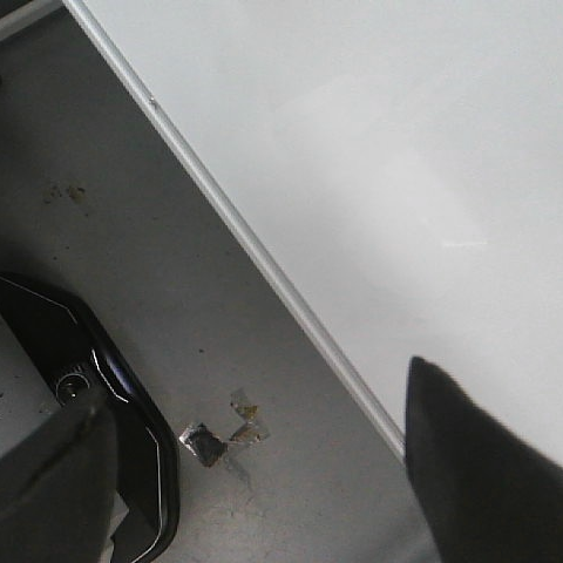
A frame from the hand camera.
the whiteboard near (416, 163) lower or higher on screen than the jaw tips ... higher
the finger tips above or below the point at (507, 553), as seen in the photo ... above
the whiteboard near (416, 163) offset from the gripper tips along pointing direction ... 20.4 cm
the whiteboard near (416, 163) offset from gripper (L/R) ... 8.0 cm to the right
